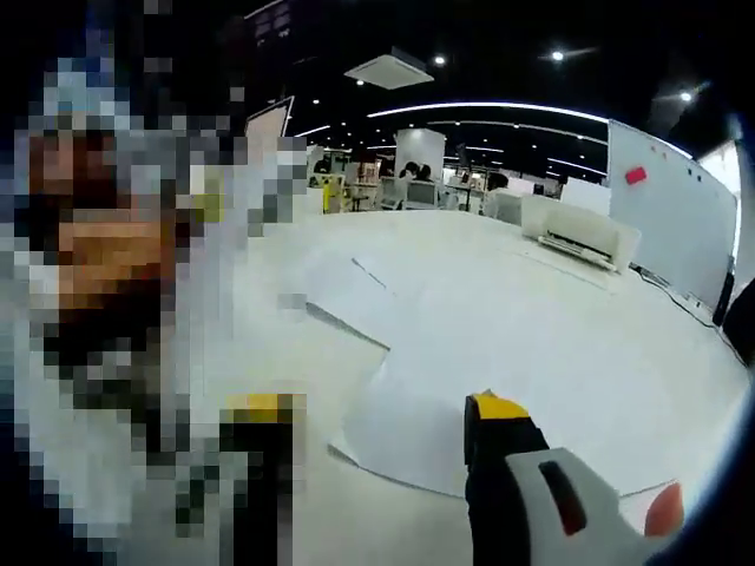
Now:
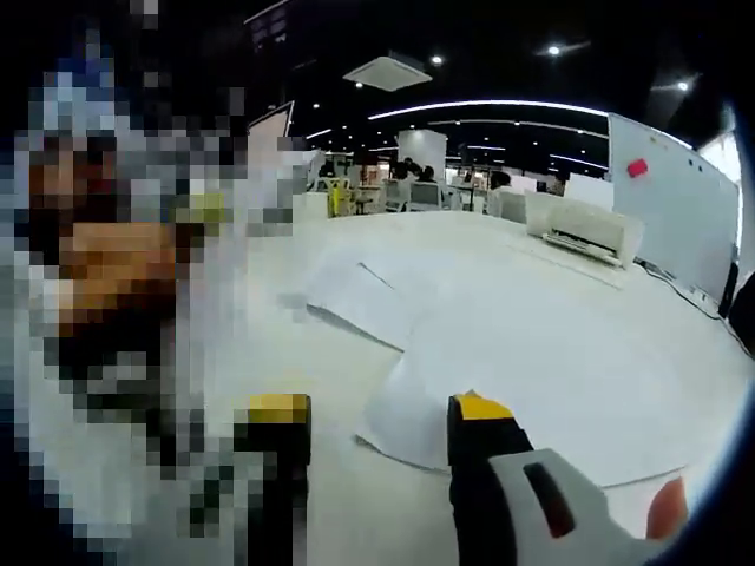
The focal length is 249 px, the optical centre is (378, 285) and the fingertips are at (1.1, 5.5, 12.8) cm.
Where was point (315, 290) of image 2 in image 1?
[308, 286]
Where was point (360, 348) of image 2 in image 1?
[347, 345]
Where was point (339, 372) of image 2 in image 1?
[325, 368]
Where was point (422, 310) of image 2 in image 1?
[413, 309]
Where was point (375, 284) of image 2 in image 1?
[367, 282]
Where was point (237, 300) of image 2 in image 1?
[231, 290]
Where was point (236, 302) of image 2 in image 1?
[230, 292]
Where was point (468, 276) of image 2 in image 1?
[460, 278]
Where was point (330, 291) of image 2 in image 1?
[323, 287]
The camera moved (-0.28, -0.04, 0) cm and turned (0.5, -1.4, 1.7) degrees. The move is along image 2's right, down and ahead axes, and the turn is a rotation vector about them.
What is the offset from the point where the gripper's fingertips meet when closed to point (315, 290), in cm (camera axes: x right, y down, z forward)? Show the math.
Match in image 1: (308, 286)
Lens distortion: small
Corrected for the turn = (308, 286) rotated by (-0.5, 1.4, -1.7) degrees = (315, 290)
Disparity in x = 315 - 315 = 0 px, too small to triangulate
Depth by eye: about 24.9 cm
Right of the camera: about -6.5 cm
Down from the camera: about 0.5 cm
Offset = (right, down, depth) - fingertips = (-6.5, 0.5, 24.9) - (1.1, 5.5, 12.8) = (-7.6, -5.0, 12.1) cm
Between the fingers? no
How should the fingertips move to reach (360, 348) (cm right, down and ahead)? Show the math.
Match in image 1: (347, 345)
Lens distortion: small
Corrected for the turn = (347, 345) rotated by (-0.5, 1.4, -1.7) degrees = (355, 348)
Disparity in x = 355 - 360 = -5 px, too small to triangulate
Depth by eye: about 16.9 cm
Right of the camera = (x - centre x) * depth / focal length = (360 - 378) * 16.9 / 249 = -1.2 cm
Down from the camera = (y - centre y) * depth / focal length = (348 - 285) * 16.9 / 249 = 4.3 cm
Offset = (right, down, depth) - fingertips = (-1.2, 4.3, 16.9) - (1.1, 5.5, 12.8) = (-2.3, -1.2, 4.1) cm
Between the fingers? no
